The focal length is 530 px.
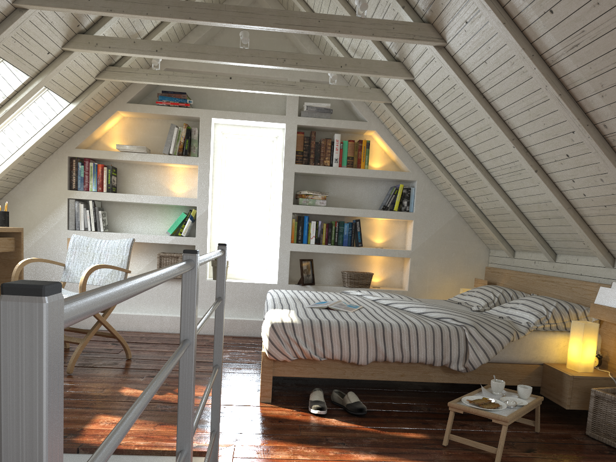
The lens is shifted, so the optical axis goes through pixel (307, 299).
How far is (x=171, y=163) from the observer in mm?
4312

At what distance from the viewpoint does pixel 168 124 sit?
4468 millimetres

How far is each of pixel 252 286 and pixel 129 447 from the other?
251cm

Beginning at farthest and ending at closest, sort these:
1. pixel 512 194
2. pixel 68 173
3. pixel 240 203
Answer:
pixel 240 203, pixel 68 173, pixel 512 194

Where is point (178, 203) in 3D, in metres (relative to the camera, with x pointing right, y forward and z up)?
(-1.06, 4.36, 0.79)

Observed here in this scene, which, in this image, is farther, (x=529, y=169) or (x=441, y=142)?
(x=441, y=142)

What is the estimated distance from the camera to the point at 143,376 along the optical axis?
10.1 feet

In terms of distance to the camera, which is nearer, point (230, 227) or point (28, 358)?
point (28, 358)

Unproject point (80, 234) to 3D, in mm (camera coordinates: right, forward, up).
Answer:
(-1859, 4330, 536)

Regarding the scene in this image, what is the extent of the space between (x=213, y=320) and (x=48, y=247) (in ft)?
4.82

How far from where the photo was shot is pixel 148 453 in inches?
81.8

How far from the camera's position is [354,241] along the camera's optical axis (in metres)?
4.70

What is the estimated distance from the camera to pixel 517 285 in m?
3.82

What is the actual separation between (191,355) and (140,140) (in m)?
3.81

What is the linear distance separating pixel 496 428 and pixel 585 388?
49 cm

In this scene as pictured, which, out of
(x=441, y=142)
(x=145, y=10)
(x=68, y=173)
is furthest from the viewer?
(x=68, y=173)

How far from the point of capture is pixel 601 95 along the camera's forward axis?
6.74 ft

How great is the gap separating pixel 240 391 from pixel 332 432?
27.8 inches

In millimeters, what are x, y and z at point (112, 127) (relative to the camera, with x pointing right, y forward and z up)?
(-1637, 4438, 1442)

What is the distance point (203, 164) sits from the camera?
171 inches

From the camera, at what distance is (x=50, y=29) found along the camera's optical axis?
288 centimetres

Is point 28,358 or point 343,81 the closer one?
point 28,358

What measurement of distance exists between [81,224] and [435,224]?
2.95 m
